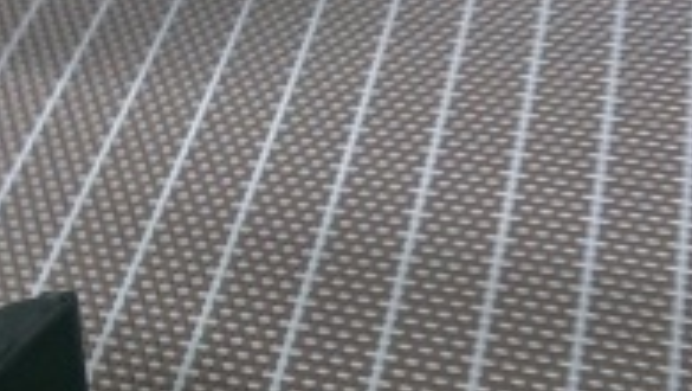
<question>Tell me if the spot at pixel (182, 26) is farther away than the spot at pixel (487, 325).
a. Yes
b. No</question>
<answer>a</answer>
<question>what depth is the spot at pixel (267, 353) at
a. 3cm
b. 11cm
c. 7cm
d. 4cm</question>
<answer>b</answer>
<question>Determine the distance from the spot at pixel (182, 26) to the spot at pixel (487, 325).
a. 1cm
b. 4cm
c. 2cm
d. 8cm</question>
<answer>d</answer>
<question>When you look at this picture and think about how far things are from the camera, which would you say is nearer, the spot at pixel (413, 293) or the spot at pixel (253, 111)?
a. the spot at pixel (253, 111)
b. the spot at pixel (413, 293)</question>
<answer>b</answer>
